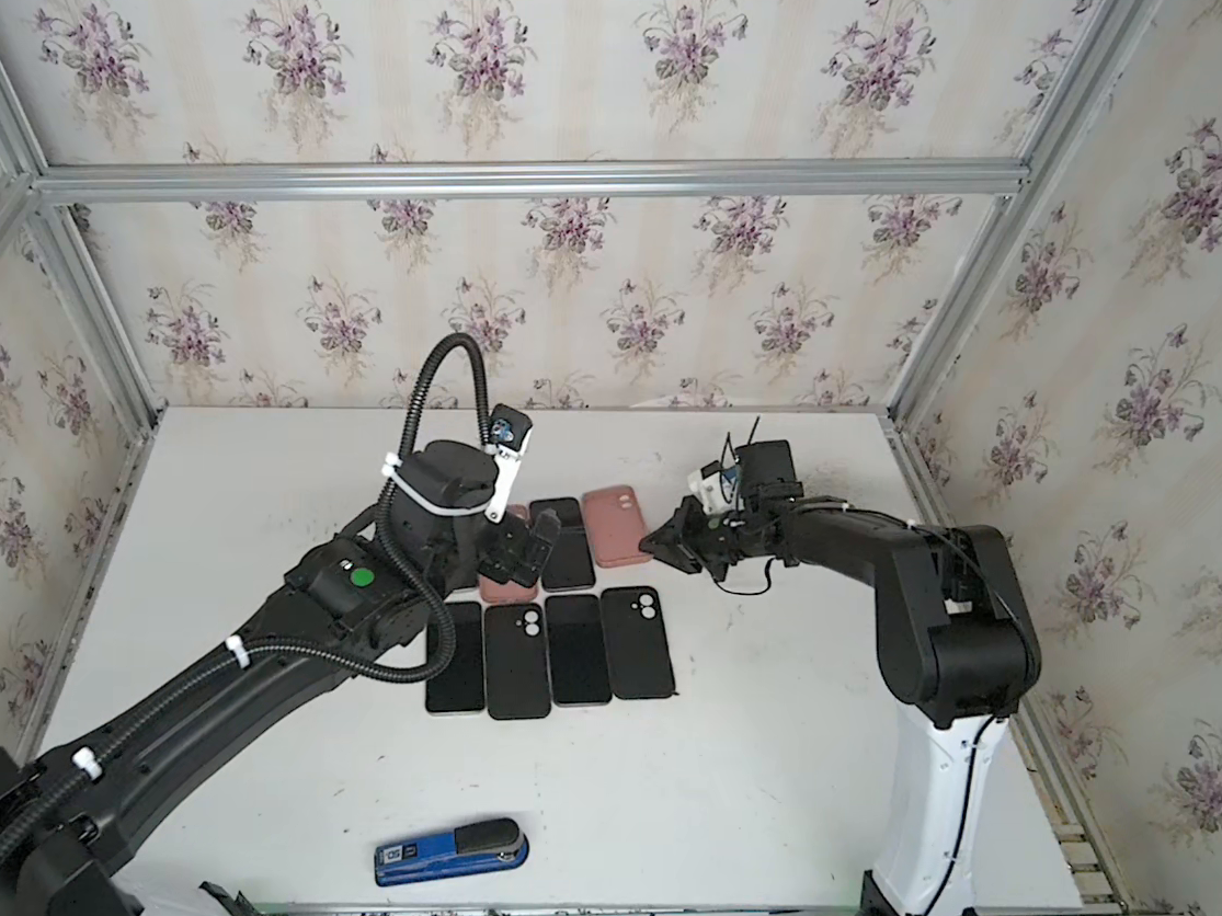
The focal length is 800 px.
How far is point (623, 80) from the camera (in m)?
0.948
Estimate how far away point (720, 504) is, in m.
1.142
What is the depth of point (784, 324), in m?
1.203
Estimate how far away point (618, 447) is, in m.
1.218
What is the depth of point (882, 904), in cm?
66.9
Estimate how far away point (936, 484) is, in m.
1.223
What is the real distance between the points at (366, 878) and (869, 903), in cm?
46.9
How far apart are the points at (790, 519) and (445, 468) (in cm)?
40.1
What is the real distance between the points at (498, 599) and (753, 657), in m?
0.320
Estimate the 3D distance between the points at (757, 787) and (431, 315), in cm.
75.8
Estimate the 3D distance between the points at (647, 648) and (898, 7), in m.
0.774
